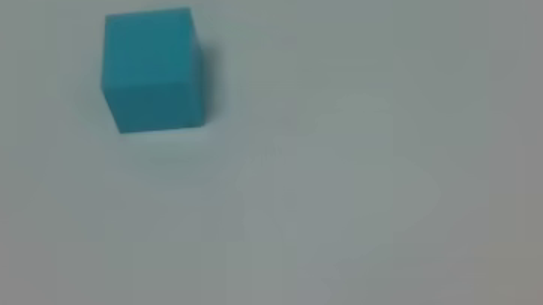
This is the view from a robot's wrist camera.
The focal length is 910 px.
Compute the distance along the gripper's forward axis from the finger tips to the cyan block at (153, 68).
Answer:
25.6 centimetres from the fingertips.
